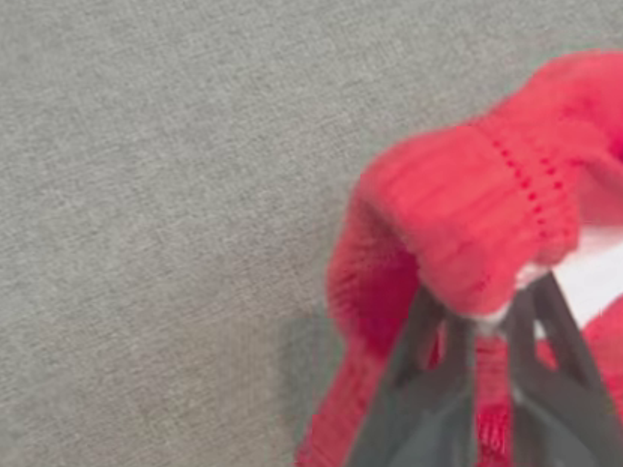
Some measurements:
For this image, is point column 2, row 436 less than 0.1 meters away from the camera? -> no
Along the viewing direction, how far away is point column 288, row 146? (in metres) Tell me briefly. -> Looks like 0.268 meters.
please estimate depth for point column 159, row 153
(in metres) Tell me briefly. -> 0.269 meters, roughly.
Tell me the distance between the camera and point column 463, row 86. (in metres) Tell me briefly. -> Close to 0.270 meters.
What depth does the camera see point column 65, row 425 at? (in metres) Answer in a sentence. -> It's roughly 0.251 meters from the lens.
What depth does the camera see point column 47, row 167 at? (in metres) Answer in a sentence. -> I'd estimate 0.270 meters.
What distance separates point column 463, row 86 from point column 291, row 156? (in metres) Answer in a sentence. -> I get 0.067 meters.
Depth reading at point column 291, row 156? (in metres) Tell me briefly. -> 0.267 meters or so.
